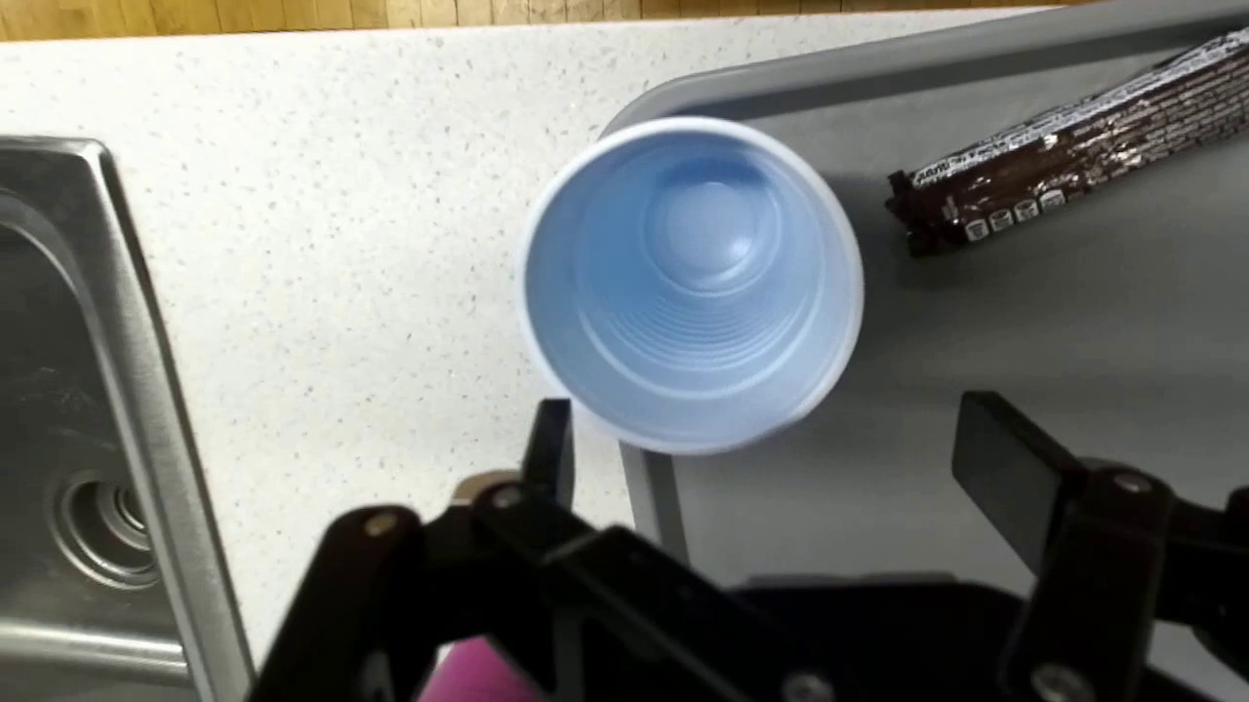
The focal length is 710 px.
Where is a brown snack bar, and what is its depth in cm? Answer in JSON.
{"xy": [1173, 110], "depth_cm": 23.9}
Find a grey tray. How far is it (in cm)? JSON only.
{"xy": [1081, 315], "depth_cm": 29.0}
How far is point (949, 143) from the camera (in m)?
0.276
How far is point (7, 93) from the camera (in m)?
0.332
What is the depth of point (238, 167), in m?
0.327
